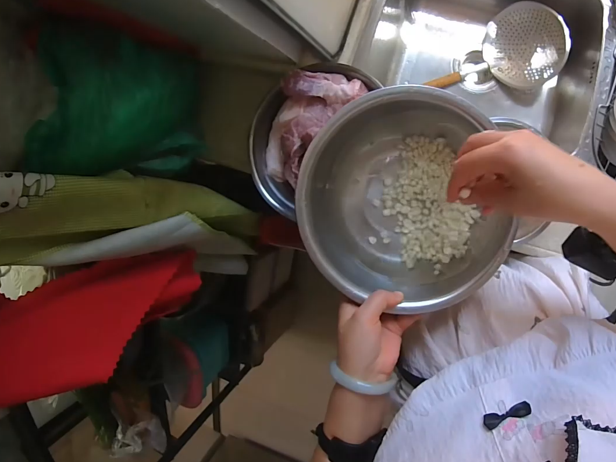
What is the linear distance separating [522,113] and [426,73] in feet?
0.717

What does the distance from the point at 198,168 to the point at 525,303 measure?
0.614 m

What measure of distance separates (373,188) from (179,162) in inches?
11.72

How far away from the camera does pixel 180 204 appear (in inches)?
18.61

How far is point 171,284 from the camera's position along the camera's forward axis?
497 millimetres

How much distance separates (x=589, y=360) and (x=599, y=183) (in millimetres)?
164

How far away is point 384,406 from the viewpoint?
13.12 inches

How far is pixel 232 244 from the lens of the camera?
2.060 ft

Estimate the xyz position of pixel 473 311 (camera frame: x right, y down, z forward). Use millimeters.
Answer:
(175, 91, 349)

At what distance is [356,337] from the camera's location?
32.4cm

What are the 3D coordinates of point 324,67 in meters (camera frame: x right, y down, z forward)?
(0.013, -0.223, 0.457)

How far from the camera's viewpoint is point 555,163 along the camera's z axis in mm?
204

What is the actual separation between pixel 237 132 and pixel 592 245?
1.760 feet

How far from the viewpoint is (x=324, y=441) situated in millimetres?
336

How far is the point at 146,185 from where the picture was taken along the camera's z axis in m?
0.418

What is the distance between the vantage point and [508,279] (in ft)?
1.218

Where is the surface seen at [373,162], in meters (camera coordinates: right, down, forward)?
(0.074, -0.079, 0.403)
